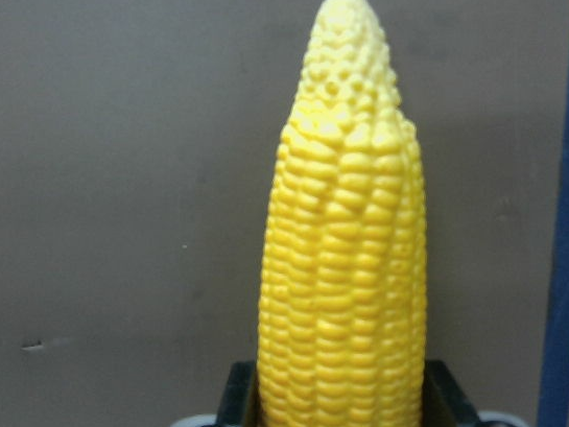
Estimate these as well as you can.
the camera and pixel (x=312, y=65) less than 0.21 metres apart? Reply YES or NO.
YES

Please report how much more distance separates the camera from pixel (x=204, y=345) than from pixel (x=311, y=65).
0.065 metres

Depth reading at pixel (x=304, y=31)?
0.142 metres

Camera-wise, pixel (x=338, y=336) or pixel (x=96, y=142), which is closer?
pixel (x=338, y=336)

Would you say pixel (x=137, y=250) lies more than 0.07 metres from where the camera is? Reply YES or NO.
YES

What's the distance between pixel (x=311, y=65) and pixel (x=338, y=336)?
0.065 metres

